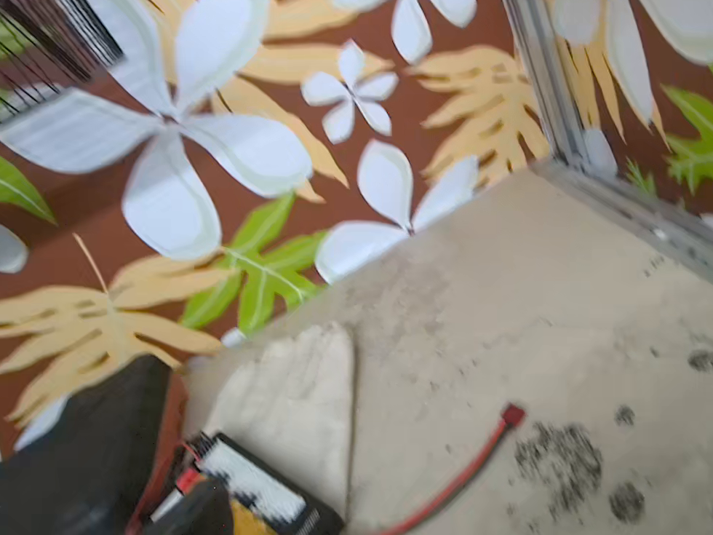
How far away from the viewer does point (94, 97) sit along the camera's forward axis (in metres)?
0.510

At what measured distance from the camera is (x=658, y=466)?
0.244 meters

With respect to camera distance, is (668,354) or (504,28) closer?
(668,354)

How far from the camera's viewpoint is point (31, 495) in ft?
1.449

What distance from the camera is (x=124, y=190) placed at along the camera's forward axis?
0.549 m

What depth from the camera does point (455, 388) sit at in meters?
0.364

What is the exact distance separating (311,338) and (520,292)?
0.196 meters

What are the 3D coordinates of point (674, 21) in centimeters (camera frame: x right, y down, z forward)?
(23.6, -17.3, 31.4)

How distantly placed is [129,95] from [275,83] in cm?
12.9

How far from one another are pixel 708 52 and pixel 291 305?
0.494 metres

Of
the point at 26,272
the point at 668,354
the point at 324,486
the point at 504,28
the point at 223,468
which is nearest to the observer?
the point at 668,354

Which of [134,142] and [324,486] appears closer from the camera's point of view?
[324,486]

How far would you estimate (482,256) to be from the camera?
468mm

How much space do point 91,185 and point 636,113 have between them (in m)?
0.533

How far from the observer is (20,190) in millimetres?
538

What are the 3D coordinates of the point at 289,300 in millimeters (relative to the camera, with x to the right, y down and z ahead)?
(-70, 34, 623)

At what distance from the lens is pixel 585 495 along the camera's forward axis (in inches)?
10.13
